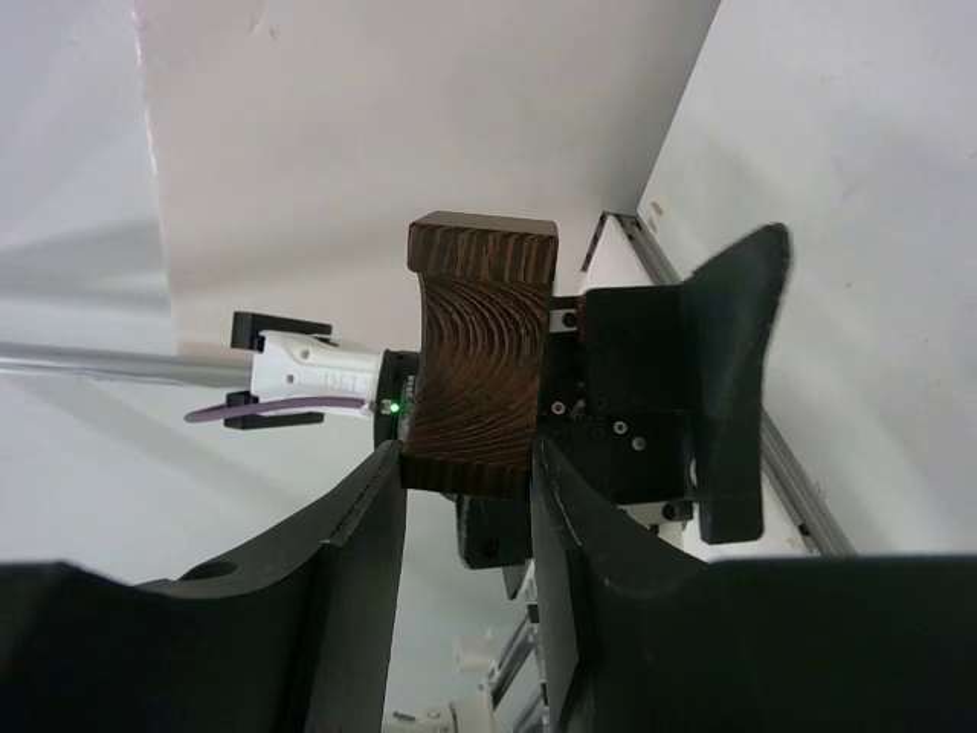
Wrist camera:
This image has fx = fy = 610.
Question: real length of the dark brown wood block at (486, 268)?
Answer: 6.2 cm

Question: I need the width of the dark brown wood block at (486, 268).
Answer: 2.7 cm

